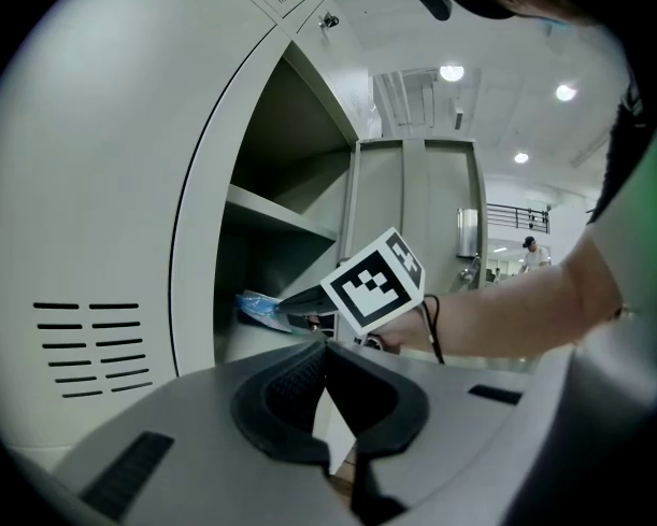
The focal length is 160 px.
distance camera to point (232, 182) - 46.6 cm
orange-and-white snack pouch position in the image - can't see any orange-and-white snack pouch
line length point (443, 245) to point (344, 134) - 30.1 cm
